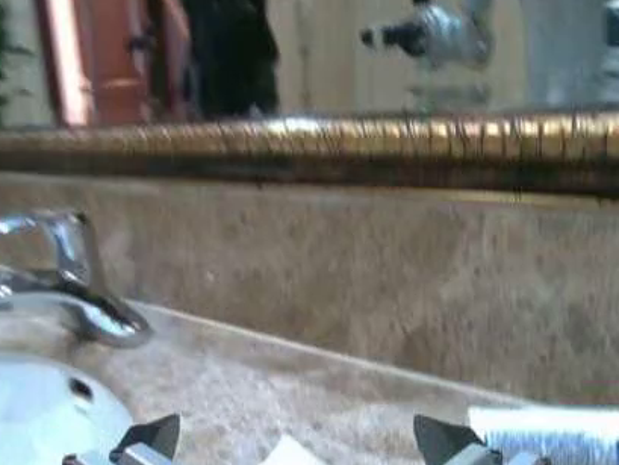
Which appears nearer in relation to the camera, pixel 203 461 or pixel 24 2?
pixel 203 461

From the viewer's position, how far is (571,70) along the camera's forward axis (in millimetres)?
1099

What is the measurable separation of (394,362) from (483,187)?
0.483 feet

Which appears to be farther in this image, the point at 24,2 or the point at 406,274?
the point at 24,2

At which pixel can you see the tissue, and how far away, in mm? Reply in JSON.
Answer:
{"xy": [295, 462], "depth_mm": 368}

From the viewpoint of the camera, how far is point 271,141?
0.479 m

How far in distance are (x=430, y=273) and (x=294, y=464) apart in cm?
17.1

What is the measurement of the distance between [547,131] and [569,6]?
0.821 metres

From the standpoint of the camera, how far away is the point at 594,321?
380 millimetres

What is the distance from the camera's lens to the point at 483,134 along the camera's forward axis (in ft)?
1.257

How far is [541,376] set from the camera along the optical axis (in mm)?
405

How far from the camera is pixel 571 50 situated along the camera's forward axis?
1085 millimetres

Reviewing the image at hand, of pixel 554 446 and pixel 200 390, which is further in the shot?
pixel 200 390

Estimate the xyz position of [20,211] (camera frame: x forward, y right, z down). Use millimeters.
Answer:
(748, -460, -25)

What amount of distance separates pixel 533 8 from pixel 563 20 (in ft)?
0.211

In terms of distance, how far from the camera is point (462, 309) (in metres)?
0.428

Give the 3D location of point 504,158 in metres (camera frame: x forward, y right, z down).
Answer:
(0.382, 0.145, -0.041)

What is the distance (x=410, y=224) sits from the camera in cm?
43.8
